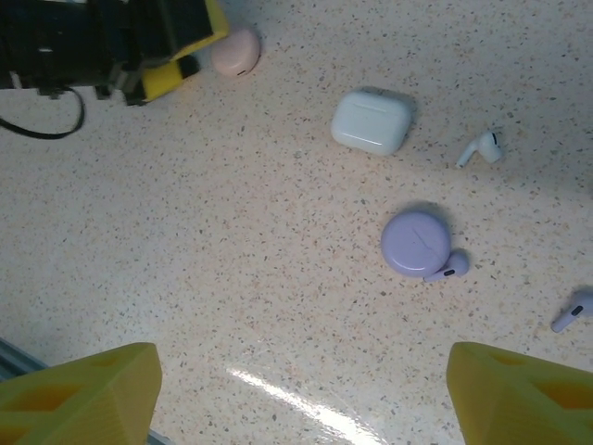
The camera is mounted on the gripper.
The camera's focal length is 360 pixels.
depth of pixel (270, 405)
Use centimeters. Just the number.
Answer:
30.0
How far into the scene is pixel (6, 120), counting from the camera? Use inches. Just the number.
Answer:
18.6
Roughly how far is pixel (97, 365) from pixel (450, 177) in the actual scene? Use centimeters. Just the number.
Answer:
26.1
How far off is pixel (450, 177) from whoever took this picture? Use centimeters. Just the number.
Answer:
27.3
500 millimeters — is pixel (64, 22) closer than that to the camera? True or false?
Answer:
True.
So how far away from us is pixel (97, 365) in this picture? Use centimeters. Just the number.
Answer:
7.7
